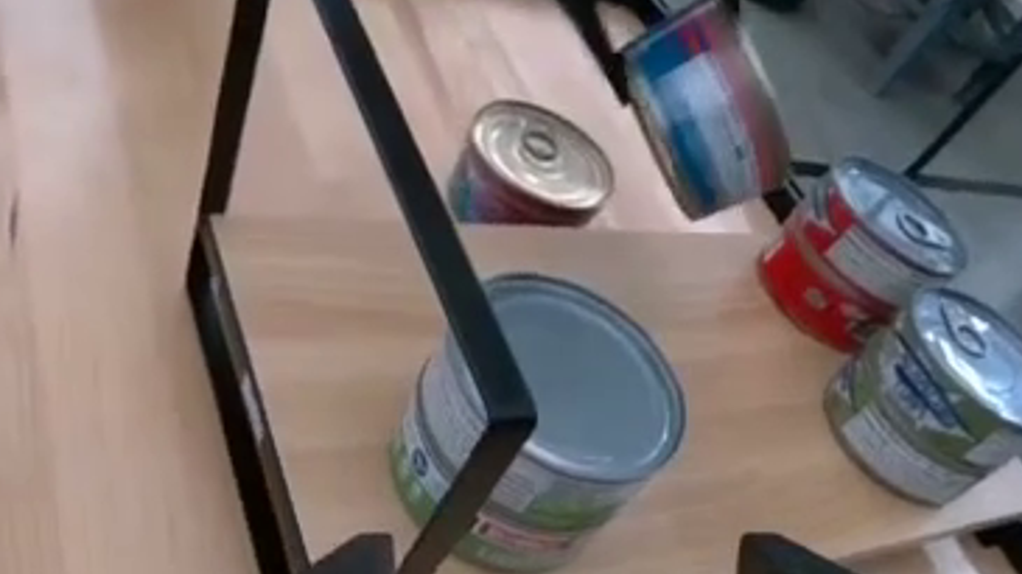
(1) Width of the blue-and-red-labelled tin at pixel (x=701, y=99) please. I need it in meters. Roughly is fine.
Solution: about 0.05 m
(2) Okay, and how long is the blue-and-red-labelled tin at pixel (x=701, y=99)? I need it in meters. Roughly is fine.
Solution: about 0.08 m
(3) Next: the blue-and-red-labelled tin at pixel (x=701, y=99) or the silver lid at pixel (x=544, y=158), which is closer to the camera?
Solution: the blue-and-red-labelled tin
